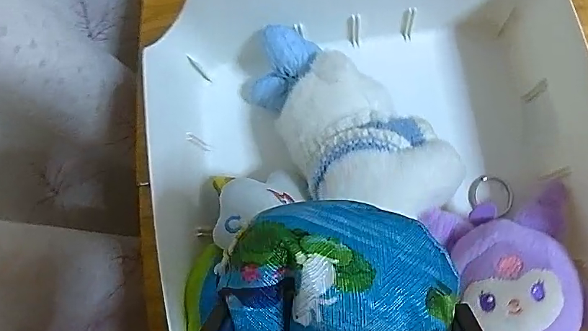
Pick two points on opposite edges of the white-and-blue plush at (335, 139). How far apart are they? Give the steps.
Actual size ≈ 6.7 cm
Endpoints: (305, 176), (381, 84)
Apparent size = sqrt((381 - 305)^2 + (176 - 84)^2) = 119 px
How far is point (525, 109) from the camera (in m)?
0.27
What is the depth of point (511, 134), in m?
0.27
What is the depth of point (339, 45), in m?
0.25
